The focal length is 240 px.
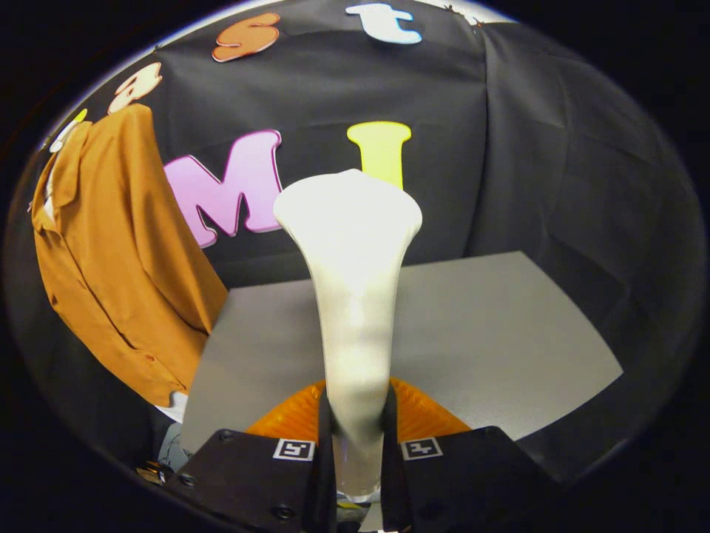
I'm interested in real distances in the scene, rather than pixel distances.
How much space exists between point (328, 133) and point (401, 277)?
46.6 centimetres

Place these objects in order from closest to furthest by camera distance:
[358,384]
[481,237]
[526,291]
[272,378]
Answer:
[358,384] → [272,378] → [526,291] → [481,237]

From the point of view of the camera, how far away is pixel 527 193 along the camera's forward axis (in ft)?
1.810

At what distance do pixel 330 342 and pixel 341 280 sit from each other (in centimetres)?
3.5

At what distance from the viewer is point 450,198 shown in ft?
2.314

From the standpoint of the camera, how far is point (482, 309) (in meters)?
0.272

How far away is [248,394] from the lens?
8.14 inches

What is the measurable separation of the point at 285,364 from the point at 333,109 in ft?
2.085

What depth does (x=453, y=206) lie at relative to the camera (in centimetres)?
72.7

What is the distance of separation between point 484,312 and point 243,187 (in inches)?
24.40

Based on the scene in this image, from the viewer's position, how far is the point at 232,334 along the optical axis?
29.3 cm

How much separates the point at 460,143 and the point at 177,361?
898 millimetres

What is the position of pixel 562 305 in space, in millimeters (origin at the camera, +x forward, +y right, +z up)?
(242, 290, -58)

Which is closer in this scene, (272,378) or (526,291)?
(272,378)

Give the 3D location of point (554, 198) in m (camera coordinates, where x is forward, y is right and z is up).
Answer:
(0.465, 0.537, 0.223)

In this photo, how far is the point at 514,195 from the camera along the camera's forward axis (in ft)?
1.964

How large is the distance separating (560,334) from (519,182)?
1.902ft

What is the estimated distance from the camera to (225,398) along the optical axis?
0.659 ft

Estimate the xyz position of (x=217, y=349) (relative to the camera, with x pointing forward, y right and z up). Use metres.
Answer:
(0.271, -0.187, -0.126)

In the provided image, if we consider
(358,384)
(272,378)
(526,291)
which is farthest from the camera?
(526,291)

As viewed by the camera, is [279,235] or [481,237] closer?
[279,235]

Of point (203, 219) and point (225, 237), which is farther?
point (225, 237)

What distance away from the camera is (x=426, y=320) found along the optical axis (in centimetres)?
27.4
